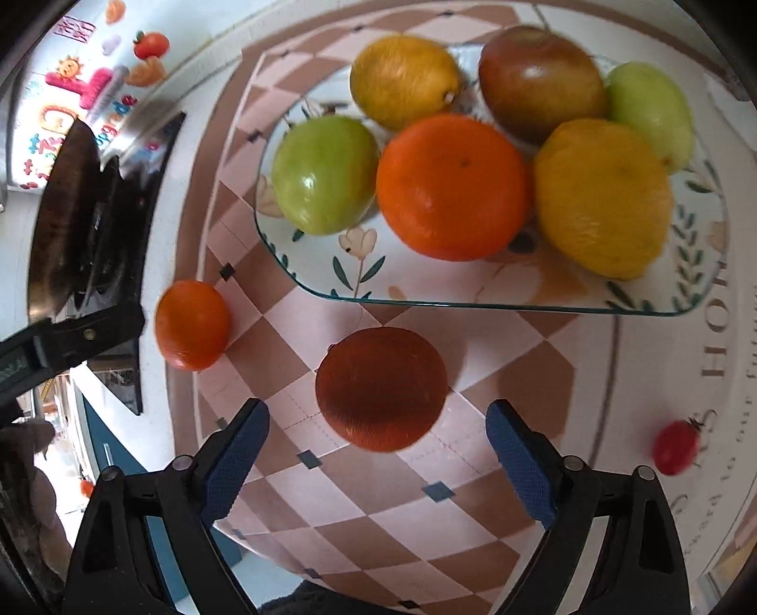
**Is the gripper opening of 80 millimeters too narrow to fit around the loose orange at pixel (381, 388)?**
no

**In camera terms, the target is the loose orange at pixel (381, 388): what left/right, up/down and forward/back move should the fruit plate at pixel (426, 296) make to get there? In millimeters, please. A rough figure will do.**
19 left, 34 down and 17 back

